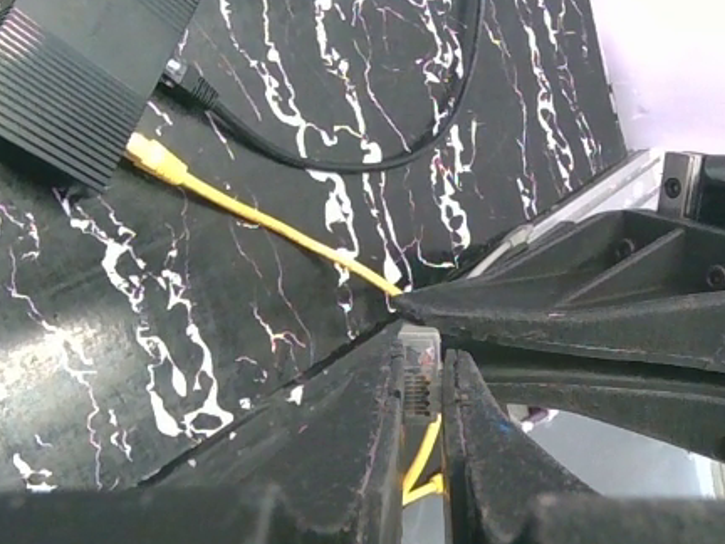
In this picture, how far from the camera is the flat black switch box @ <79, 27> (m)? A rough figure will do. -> The camera is 0.32 m from the flat black switch box @ <79, 27>.
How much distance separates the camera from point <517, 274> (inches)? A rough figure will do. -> Roughly 7 in.
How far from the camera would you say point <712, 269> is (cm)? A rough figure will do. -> It's roughly 17 cm from the lens.
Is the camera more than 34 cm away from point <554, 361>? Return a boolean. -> false
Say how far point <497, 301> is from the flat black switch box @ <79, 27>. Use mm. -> I get 245 mm.
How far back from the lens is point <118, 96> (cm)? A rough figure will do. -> Approximately 34 cm.
